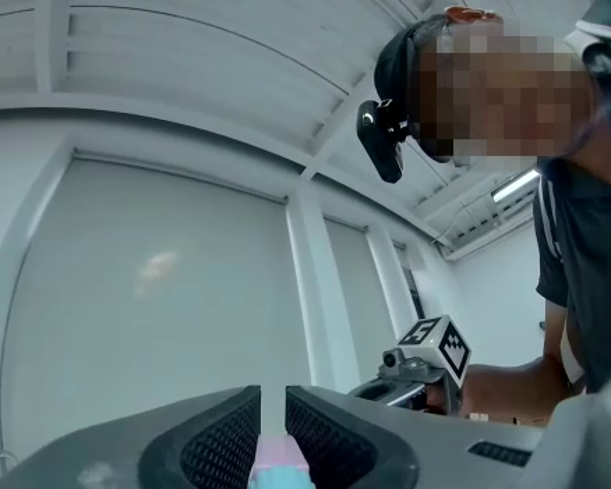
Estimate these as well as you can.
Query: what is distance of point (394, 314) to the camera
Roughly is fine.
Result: 1.89m
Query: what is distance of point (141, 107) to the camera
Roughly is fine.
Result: 0.94m
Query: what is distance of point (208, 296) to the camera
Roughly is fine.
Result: 0.95m
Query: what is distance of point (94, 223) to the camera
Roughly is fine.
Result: 0.75m
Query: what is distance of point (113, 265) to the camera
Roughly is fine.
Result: 0.73m
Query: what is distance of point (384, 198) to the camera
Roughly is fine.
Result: 2.29m
